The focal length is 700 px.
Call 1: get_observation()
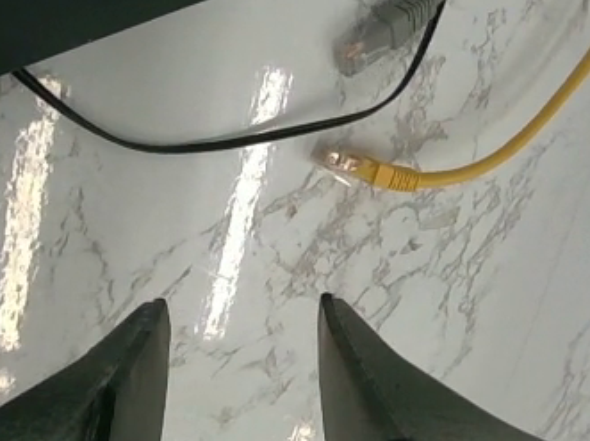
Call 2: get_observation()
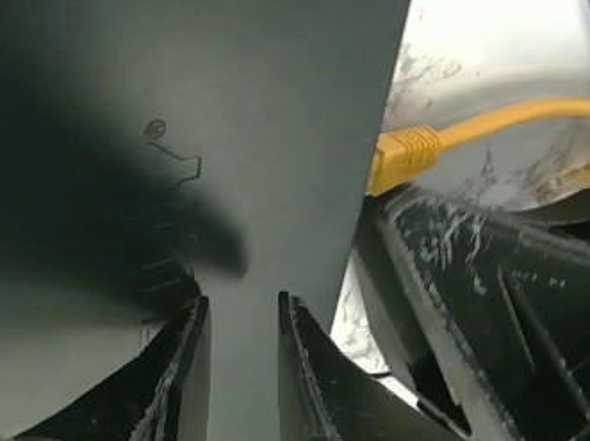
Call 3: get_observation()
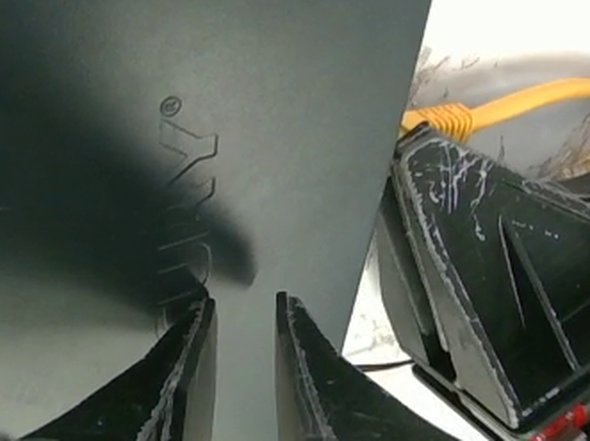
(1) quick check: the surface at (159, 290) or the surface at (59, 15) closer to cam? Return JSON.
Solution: {"estimate": "surface at (59, 15)"}
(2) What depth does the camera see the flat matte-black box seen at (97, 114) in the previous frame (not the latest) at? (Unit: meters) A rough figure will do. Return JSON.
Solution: {"estimate_m": 0.11}
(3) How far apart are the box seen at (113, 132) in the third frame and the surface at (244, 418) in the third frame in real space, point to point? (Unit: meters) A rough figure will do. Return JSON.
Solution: {"estimate_m": 0.10}
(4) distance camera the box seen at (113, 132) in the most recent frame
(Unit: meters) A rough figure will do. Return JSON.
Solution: {"estimate_m": 0.11}
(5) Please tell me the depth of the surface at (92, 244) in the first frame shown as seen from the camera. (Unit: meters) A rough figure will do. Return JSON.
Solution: {"estimate_m": 0.22}
